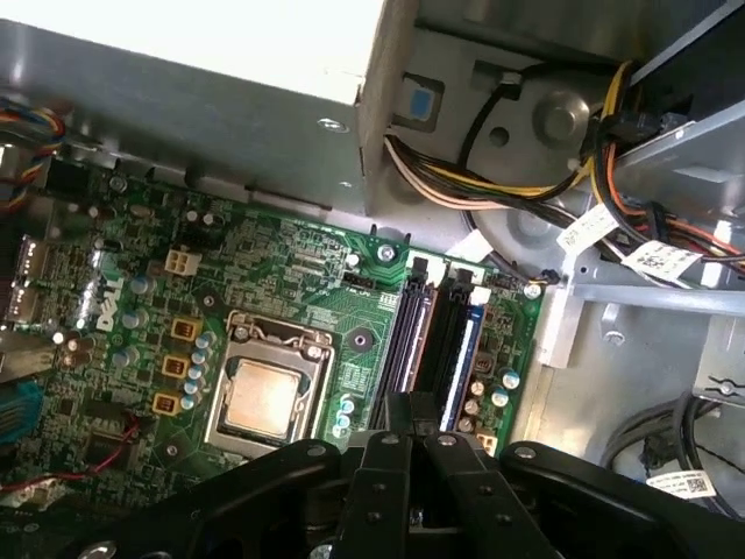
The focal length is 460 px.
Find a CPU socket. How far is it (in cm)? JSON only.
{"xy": [277, 361], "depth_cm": 21.6}
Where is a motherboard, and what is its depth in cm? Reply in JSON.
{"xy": [218, 332], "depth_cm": 22.0}
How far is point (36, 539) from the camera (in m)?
0.189
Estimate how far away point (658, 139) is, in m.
0.156
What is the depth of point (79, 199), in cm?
21.2
